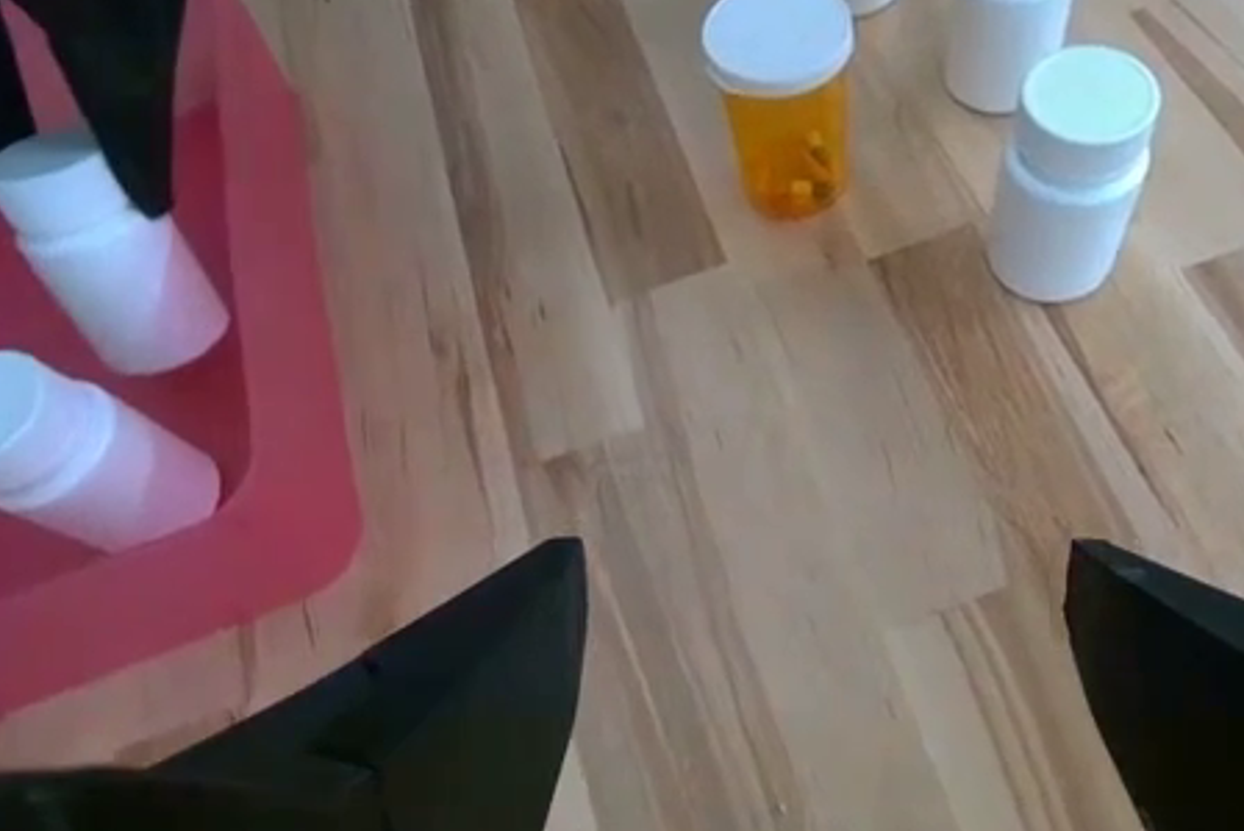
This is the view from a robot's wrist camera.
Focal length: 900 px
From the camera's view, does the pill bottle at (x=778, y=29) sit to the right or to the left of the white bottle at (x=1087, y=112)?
left
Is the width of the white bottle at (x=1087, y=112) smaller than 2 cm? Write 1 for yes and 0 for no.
0
